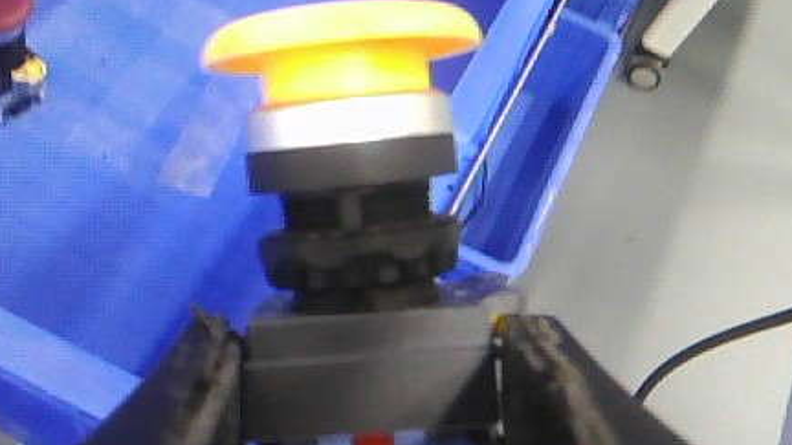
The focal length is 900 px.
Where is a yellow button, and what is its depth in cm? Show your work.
Position in the image: (330, 50)
Edges: (204, 63), (481, 36)
Apparent span = √((481 - 204)² + (63 - 36)²) = 278 px
Physical span ≈ 3.5 cm
Depth = focal length · physical span / apparent span = 900 · 3.5 / 278 = 11.3 cm
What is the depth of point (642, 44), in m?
1.66
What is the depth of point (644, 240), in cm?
143.5
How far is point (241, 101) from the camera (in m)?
0.53
